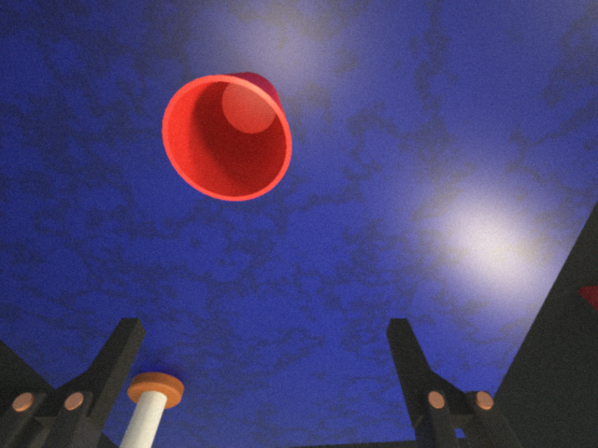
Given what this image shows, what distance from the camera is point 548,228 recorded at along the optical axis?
34.8 centimetres

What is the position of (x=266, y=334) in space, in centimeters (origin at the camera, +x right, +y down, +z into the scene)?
(-4.9, 16.9, 45.5)

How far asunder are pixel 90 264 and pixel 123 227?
0.270 ft

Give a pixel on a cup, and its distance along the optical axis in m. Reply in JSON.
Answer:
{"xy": [228, 135], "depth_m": 0.259}

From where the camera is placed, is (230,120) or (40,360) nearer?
(230,120)

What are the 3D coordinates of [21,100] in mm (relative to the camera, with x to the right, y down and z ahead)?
(-246, -109, 264)

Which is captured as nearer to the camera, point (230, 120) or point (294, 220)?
point (230, 120)

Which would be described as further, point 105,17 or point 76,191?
point 76,191

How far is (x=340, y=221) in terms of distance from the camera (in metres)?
0.340

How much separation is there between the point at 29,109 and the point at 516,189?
48.2 cm

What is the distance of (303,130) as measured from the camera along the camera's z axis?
28.1cm

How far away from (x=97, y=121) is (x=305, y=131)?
0.192 meters

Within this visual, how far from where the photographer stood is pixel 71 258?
0.366 meters

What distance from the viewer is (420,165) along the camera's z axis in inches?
11.91

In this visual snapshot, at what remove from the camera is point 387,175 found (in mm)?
308

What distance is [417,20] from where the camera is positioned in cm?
23.4

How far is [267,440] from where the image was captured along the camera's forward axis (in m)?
0.669

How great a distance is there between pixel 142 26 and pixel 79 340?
0.455m
